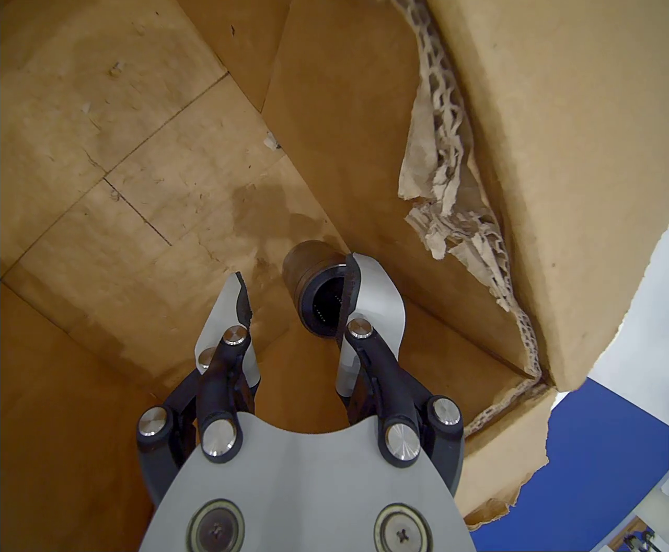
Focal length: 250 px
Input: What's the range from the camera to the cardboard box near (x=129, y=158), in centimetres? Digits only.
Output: 16.8
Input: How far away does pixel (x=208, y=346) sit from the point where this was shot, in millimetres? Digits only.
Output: 83
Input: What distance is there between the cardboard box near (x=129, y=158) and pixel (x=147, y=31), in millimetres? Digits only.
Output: 80
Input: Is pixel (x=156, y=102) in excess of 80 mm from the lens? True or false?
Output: True
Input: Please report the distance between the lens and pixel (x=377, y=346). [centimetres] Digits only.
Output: 7.7
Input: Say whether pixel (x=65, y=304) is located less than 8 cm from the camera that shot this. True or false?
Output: False
